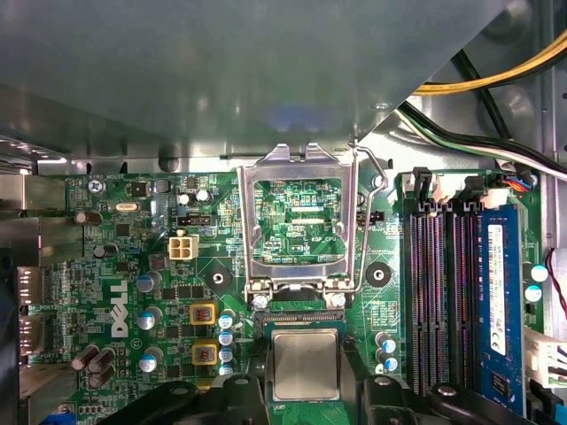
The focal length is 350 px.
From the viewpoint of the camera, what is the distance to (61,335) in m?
0.162

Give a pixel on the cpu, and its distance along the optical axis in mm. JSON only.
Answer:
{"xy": [305, 358], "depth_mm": 158}

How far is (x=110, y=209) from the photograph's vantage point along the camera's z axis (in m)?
0.163

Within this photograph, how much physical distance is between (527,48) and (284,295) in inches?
7.03

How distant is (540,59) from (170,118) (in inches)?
5.06

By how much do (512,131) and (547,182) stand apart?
3.1 cm

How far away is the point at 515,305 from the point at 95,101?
6.35 inches

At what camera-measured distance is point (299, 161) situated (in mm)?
140

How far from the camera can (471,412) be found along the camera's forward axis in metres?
0.090

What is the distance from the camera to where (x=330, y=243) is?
0.546ft

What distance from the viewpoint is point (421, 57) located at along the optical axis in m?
0.069

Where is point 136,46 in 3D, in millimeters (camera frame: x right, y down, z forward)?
(-27, -31, 63)

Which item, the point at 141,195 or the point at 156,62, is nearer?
the point at 156,62

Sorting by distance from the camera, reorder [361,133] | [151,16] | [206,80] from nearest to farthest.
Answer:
[151,16], [206,80], [361,133]

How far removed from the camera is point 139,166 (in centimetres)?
17.0

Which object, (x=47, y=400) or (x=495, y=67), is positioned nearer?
(x=47, y=400)

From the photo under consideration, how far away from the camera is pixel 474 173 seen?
168 mm

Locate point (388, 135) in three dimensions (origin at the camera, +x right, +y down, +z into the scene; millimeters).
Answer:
(53, -41, 176)
